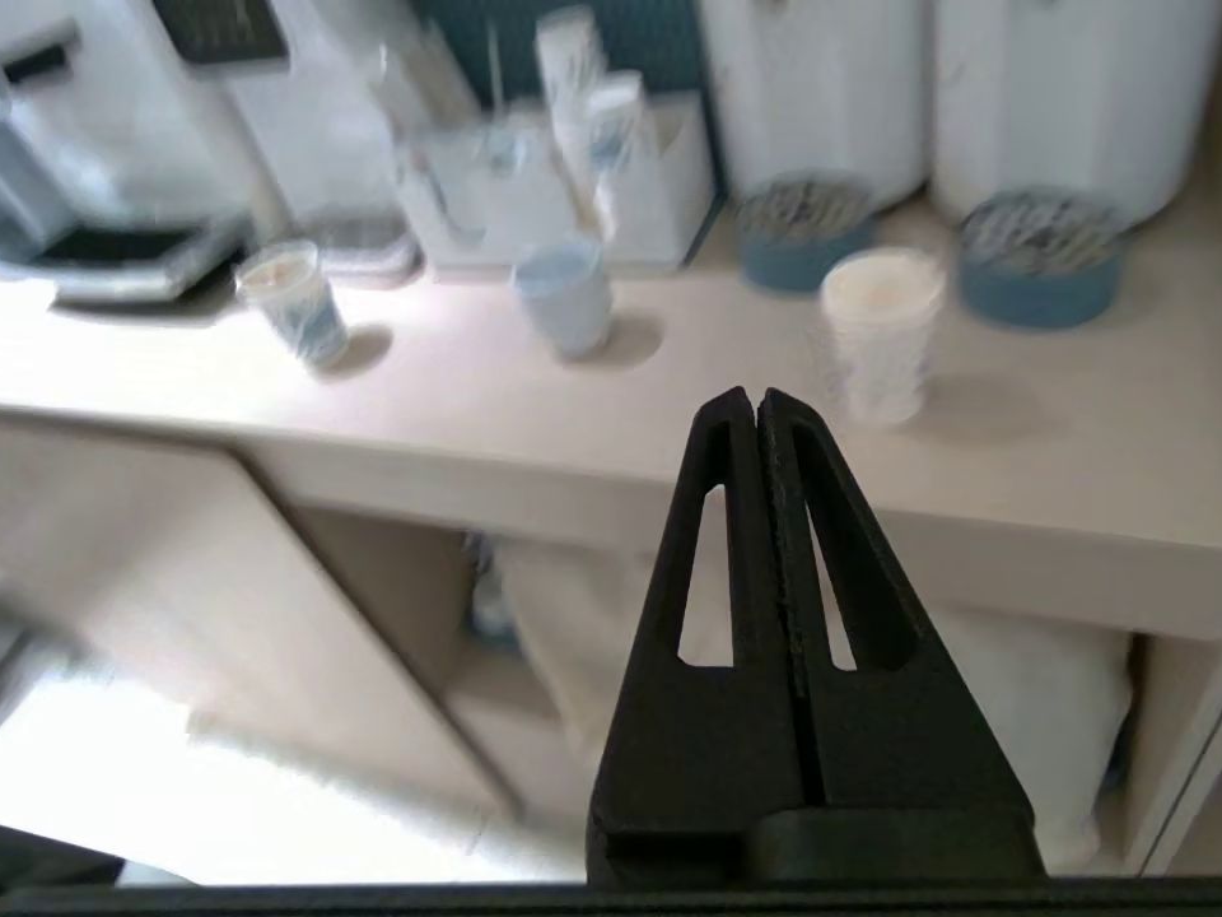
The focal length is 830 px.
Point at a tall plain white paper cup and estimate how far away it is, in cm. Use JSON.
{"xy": [885, 284], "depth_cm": 54.5}
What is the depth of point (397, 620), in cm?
99.5
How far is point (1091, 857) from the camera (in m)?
0.799
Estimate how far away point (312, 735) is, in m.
1.374
